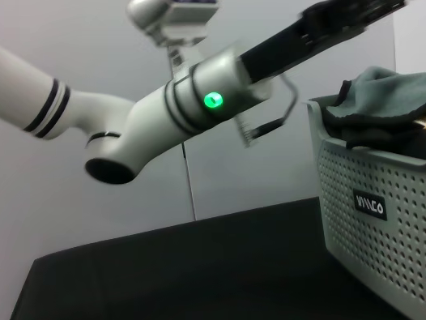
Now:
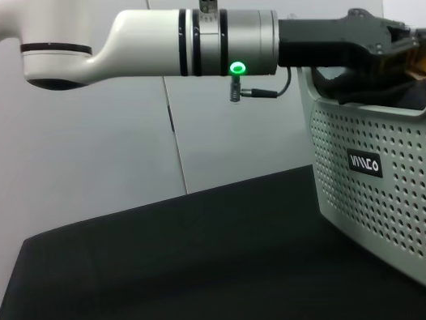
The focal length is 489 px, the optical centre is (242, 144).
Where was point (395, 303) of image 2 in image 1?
out of view
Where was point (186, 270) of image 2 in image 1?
[192, 300]
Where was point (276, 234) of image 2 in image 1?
[281, 267]
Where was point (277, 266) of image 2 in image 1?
[281, 301]
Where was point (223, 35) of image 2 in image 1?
moved
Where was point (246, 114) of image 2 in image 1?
[257, 144]
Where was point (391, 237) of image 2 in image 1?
[394, 279]
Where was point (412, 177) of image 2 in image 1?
[415, 222]
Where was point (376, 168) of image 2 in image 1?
[380, 211]
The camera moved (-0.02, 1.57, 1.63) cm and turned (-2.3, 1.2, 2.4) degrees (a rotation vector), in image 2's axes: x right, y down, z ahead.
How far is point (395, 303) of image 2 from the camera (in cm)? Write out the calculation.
Same point in image 1: out of view, so can't triangulate
Depth by eye ≈ 41.4 cm
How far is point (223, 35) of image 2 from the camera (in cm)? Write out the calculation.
Same point in image 1: it moved, so can't triangulate
Depth by eye ≈ 37.9 cm
